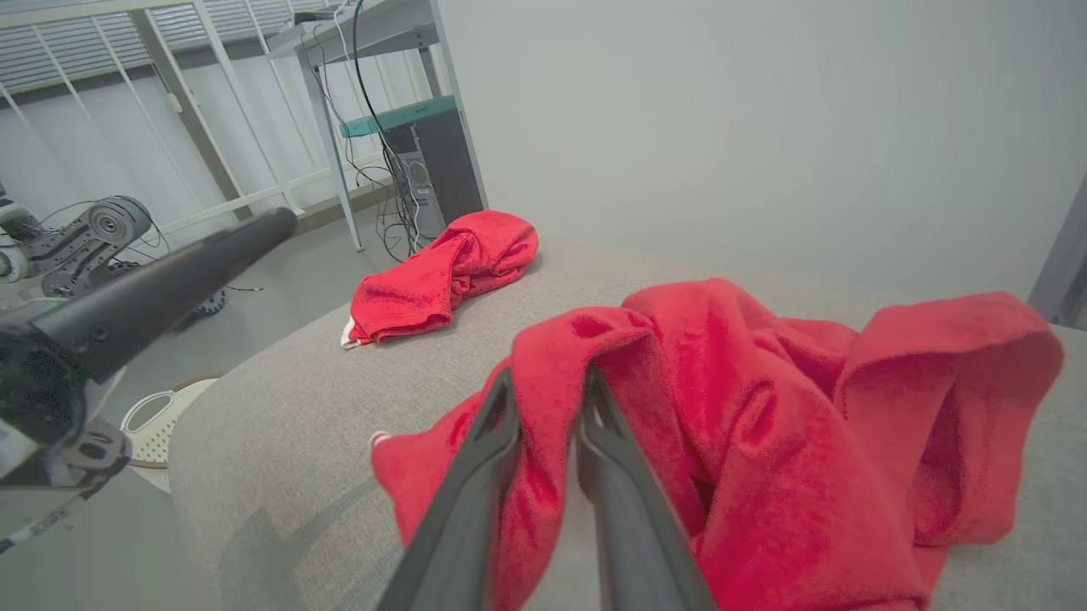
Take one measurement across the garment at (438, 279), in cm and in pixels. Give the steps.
True size ≈ 24.9 cm
Opposite edges: (340, 343), (527, 222)
Size in pixels = √((527 − 340)² + (343 − 222)²) = 223 px
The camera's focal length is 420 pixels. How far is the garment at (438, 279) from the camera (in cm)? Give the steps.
Distance = focal length × true size ÷ size in pixels = 420 × 24.9 ÷ 223 = 46.9 cm
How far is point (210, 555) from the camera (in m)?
0.26
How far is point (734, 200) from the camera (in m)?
0.64
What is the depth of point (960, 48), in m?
0.40
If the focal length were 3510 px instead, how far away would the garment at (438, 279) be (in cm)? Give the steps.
Distance = focal length × true size ÷ size in pixels = 3510 × 24.9 ÷ 223 = 391.9 cm
